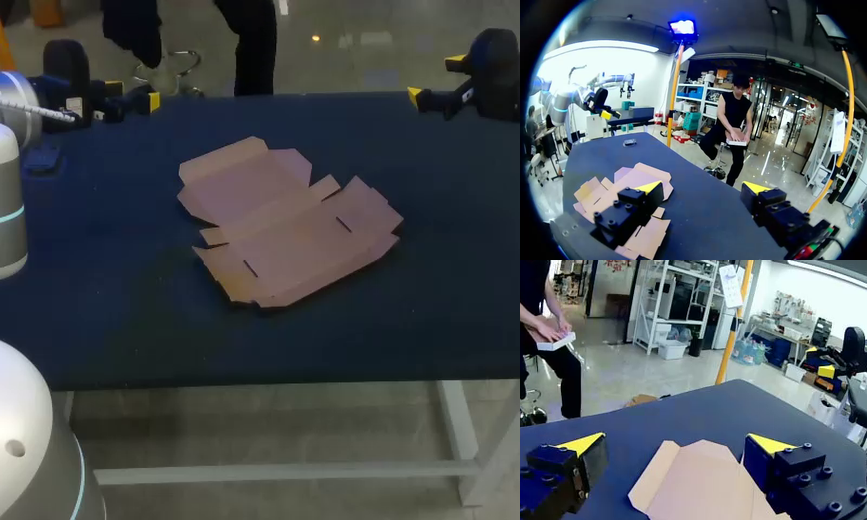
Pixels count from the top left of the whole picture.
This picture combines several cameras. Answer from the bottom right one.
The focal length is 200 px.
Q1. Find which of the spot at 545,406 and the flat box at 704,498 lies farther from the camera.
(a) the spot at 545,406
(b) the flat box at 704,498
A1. a

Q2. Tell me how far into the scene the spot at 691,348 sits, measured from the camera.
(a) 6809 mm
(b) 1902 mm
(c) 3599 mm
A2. c

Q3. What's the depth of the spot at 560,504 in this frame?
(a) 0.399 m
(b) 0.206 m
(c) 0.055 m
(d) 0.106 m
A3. c

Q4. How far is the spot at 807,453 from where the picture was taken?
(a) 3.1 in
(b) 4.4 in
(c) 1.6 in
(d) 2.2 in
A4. a

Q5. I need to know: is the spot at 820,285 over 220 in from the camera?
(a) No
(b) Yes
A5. a

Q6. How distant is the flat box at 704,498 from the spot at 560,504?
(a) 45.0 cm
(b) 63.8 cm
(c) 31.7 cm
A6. c

